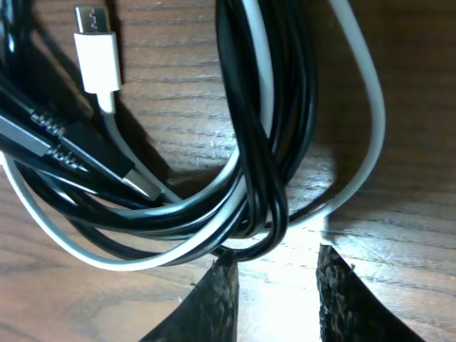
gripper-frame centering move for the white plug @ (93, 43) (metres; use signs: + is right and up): [-0.05, 0.07]
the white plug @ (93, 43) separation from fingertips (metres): 0.09
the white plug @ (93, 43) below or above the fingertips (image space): above
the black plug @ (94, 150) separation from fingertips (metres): 0.07
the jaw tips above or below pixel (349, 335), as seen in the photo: above
